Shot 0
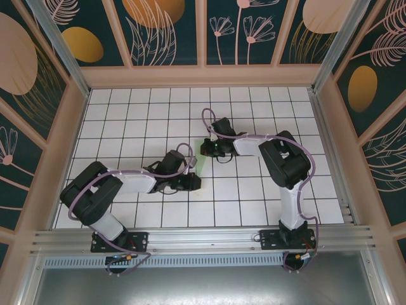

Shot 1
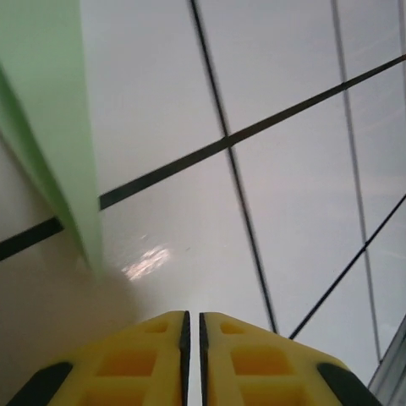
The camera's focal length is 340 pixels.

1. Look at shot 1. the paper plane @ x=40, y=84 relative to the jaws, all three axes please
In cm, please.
3.7 cm to the left, 6.3 cm up and 1.5 cm forward
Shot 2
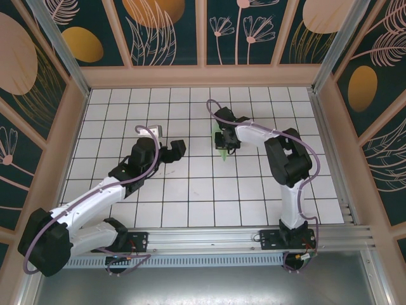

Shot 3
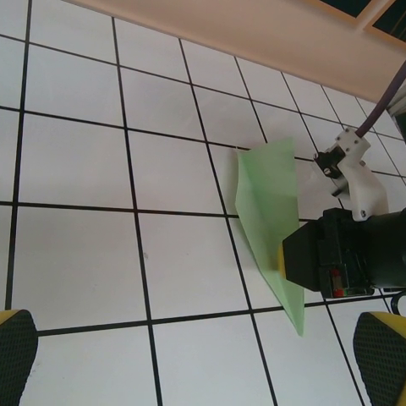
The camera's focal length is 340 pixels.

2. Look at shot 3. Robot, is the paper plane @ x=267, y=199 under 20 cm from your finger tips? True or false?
False
